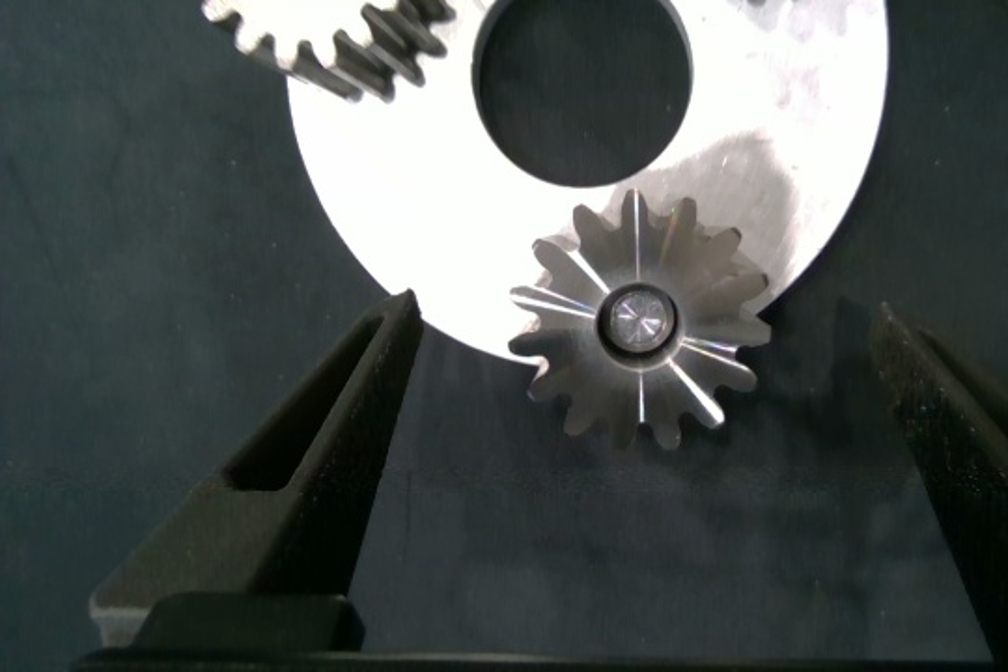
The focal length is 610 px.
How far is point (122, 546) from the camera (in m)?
0.169
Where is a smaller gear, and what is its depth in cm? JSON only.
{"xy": [336, 43], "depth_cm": 11.4}
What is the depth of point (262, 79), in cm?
14.8
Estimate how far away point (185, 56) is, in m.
0.148
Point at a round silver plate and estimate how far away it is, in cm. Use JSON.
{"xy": [439, 213], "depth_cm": 14.8}
